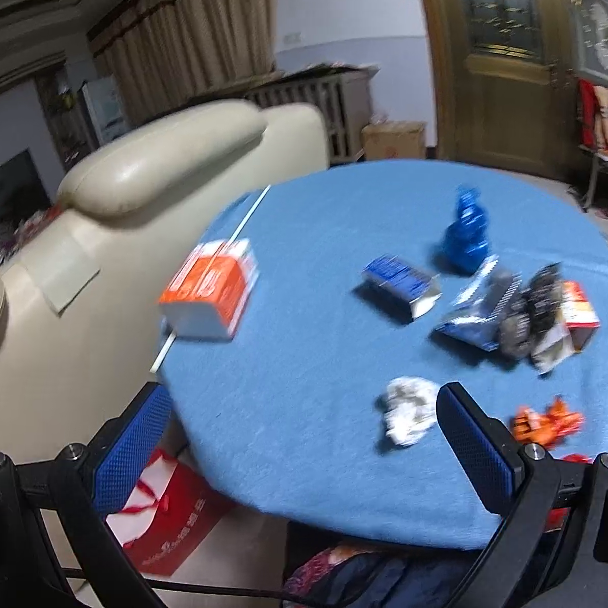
1. Distance, the orange wrapper seen at [547, 422] to the blue carton seen at [399, 284] in inches? Leave out the unit.
9.0
2. Report the depth value at the blue carton. (in inches) Leave out the unit.
14.0
3. Is it the blue bag seen at [468, 231] or the blue cloth that's farther from the camera?
blue bag
4. Give me the range from the camera to the orange-and-white box. (in inches) Leave out the unit.
13.7
5. Next: overall length of the orange-and-white box. (in inches) Leave out the unit.
5.8
6. Give your best guess for how wide the orange-and-white box is. (in inches) Leave out the unit.
4.0
7. Work out how far the crumpled white paper is from the camera's viewpoint. (in inches) Leave out the unit.
10.0
8. In this picture, how far from the camera is the cream sofa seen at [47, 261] in inches? Leave out the unit.
14.8
